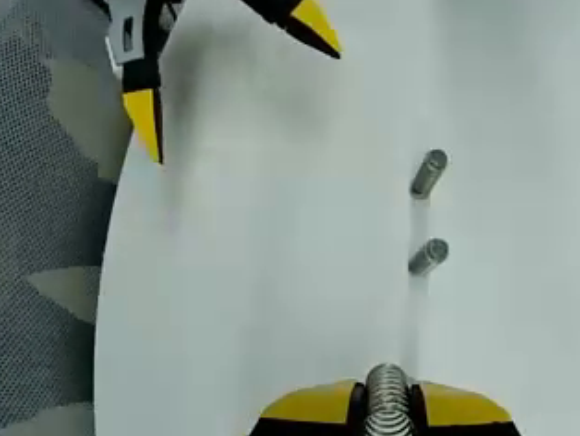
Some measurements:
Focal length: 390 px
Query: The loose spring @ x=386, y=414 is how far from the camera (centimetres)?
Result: 10.4 centimetres
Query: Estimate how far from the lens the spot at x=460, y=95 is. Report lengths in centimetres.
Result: 31.6 centimetres
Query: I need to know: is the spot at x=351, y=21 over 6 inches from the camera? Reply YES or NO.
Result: YES
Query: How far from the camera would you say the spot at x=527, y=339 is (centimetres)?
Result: 24.6 centimetres
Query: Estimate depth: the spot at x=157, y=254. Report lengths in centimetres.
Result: 29.6 centimetres
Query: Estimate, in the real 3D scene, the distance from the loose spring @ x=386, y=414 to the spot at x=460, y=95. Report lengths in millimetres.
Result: 299 millimetres
